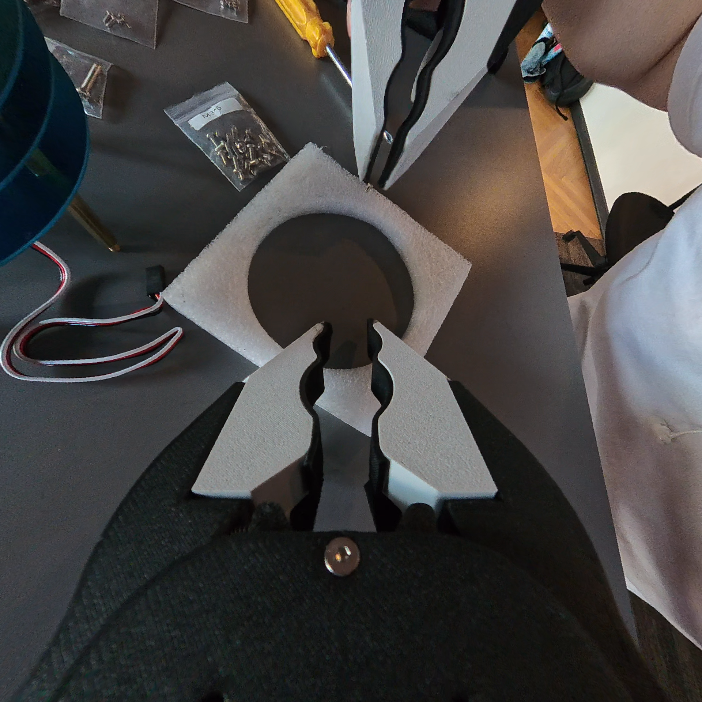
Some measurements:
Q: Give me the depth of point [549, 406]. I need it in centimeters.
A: Roughly 18.2 centimeters.
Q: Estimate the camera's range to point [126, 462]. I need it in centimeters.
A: Estimated at 12.2 centimeters.
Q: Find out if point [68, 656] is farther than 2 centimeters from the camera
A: Yes.
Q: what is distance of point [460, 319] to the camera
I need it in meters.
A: I'd estimate 0.179 meters.
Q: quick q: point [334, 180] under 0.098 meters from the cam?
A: No.
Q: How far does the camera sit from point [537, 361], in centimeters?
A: It's about 18.7 centimeters away.
